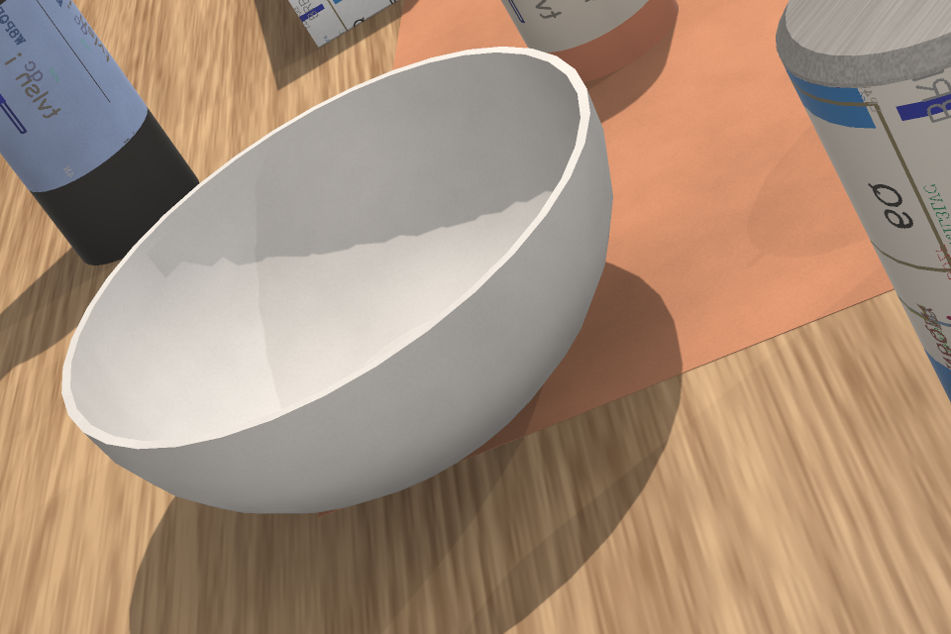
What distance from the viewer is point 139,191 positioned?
777mm

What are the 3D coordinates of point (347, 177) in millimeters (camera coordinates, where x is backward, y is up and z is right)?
(-632, 46, -43)

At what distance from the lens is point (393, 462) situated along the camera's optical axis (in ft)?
1.640

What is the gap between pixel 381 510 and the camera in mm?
548

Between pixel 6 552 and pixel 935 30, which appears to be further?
pixel 6 552

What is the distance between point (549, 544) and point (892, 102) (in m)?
0.167

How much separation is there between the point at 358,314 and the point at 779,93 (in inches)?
6.11

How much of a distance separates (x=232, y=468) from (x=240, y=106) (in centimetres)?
38.7

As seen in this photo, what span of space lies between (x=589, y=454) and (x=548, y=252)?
0.201 ft

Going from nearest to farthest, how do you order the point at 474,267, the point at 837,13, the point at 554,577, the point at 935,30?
1. the point at 935,30
2. the point at 837,13
3. the point at 554,577
4. the point at 474,267

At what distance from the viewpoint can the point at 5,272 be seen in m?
0.841

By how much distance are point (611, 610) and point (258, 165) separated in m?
0.229

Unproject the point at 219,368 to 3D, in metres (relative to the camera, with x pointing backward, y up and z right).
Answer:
(-0.611, -0.016, -0.082)

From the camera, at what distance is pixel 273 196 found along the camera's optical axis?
2.071 feet

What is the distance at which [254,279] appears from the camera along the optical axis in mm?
628

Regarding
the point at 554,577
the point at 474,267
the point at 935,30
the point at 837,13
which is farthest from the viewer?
the point at 474,267

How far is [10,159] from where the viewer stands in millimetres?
771

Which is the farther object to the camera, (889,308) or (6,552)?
(6,552)

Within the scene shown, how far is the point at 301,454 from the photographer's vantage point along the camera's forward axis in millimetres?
488

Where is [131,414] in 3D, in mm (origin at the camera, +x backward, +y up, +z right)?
(-576, -30, -104)

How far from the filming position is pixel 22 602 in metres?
0.610

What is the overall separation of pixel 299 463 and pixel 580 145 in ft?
0.372
